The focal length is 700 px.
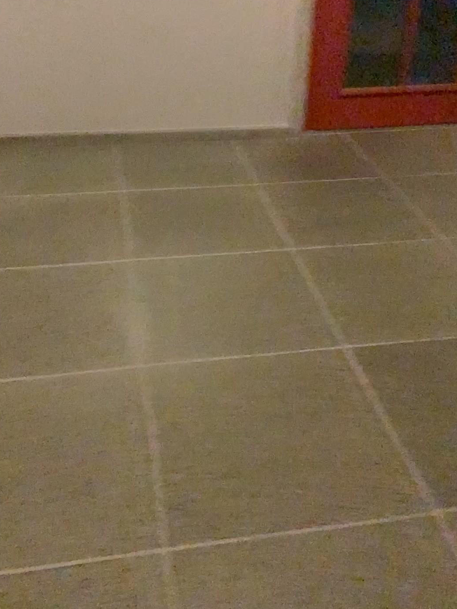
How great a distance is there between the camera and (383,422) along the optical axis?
6.68 ft

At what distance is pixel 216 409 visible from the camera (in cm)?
207

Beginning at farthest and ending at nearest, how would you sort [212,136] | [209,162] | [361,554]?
[212,136], [209,162], [361,554]

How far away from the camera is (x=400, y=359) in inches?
89.9

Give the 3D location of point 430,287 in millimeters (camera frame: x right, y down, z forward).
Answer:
(766, -65, 2663)

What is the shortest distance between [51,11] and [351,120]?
71.0 inches

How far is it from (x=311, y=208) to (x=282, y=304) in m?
0.84

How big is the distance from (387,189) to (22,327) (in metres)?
1.96

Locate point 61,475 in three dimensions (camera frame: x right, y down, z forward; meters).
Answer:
(-0.43, 0.44, 1.84)

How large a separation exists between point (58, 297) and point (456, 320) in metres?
1.43

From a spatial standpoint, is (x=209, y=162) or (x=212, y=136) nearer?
(x=209, y=162)

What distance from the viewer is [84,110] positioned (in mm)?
3801

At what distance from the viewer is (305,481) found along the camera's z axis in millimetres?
1844

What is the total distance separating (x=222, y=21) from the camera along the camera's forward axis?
12.0 feet

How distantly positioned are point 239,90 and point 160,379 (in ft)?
7.41

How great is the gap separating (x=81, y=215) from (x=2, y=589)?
1870 mm

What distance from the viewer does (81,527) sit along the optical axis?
170cm

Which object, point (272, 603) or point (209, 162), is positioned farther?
point (209, 162)

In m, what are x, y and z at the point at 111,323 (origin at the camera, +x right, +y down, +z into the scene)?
(-0.41, 0.07, 2.42)

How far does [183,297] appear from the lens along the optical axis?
8.46ft

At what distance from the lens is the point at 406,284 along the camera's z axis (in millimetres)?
2682

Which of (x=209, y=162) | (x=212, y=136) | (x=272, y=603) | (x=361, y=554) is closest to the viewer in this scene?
(x=272, y=603)
